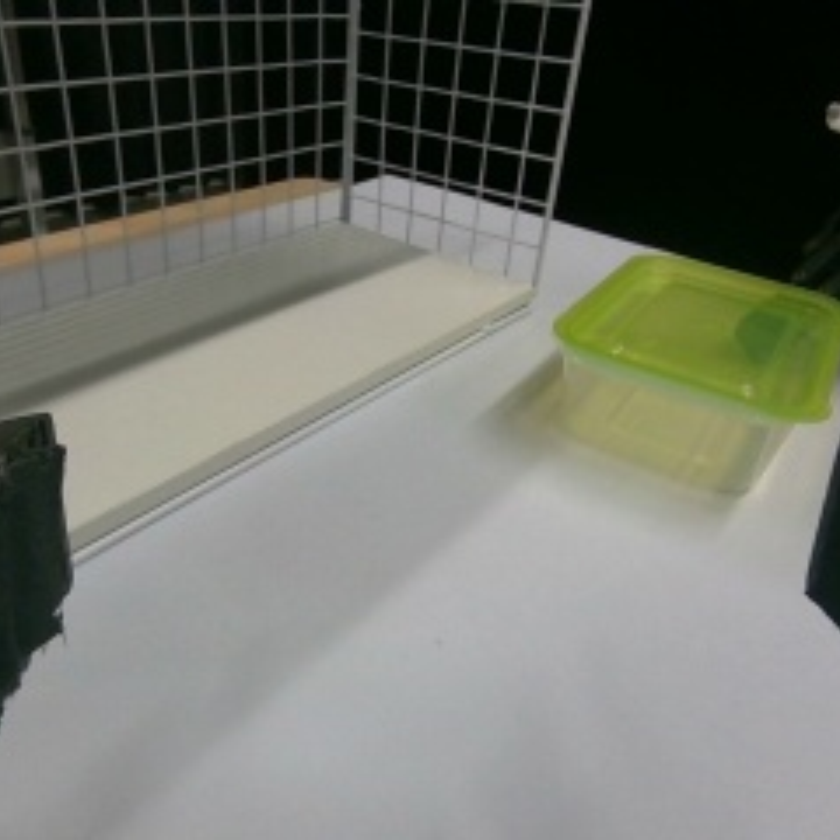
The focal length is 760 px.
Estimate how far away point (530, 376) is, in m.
0.395
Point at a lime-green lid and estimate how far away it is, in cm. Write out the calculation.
Position in the image: (719, 334)
Opposite edges: (590, 294), (834, 367)
Apparent size = √((834 - 590)² + (367 - 294)²) = 255 px
Physical size ≈ 10.8 cm
Distance = focal length · physical size / apparent size = 760 · 10.8 / 255 = 32.2 cm
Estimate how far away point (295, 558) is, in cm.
26.8
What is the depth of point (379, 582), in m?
0.261
